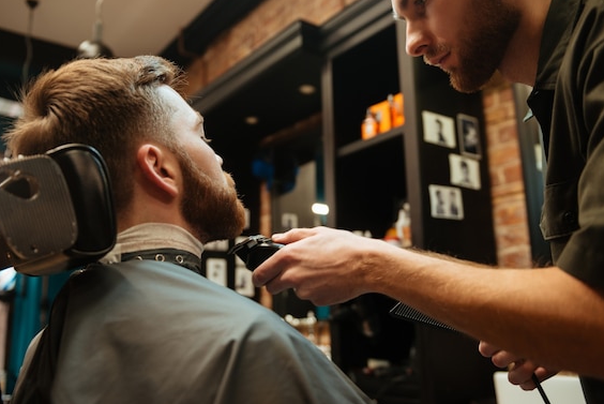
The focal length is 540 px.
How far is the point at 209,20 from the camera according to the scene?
4431 millimetres

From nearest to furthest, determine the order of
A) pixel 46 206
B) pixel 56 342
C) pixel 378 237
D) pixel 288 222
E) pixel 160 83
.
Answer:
pixel 46 206 < pixel 56 342 < pixel 160 83 < pixel 378 237 < pixel 288 222

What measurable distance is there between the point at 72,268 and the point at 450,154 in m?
1.93

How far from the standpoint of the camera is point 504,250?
8.21ft

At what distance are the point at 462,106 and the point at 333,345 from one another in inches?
52.4

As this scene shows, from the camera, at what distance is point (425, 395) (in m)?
2.15

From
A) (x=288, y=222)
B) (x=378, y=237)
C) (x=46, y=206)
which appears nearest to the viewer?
(x=46, y=206)

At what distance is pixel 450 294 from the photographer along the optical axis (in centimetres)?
90

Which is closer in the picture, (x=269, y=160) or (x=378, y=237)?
(x=378, y=237)

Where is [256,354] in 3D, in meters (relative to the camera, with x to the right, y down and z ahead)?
(-0.07, 0.24, 0.86)

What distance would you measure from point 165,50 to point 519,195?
3.61 metres

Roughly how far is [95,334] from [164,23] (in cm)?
404

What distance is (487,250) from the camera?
2498mm

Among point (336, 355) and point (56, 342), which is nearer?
point (56, 342)

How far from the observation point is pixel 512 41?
1266 mm

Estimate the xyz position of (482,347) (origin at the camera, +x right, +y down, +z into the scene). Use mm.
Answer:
(394, 318, 1180)

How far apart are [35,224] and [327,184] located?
209cm

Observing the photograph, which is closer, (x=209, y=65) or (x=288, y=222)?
(x=288, y=222)

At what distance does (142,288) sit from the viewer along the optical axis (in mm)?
1004

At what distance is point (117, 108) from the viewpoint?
4.06 ft

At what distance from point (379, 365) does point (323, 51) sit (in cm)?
165

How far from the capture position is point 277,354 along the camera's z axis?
2.86 feet

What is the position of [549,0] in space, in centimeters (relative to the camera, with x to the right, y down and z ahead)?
(57, -46, 123)
